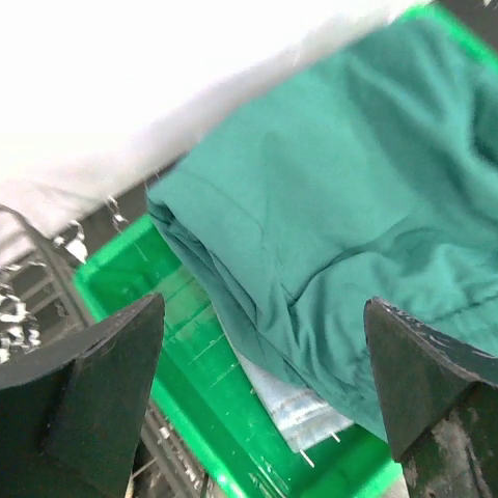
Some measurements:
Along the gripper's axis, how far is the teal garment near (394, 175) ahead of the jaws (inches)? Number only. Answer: 5.3
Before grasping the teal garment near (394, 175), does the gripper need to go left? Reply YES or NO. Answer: NO
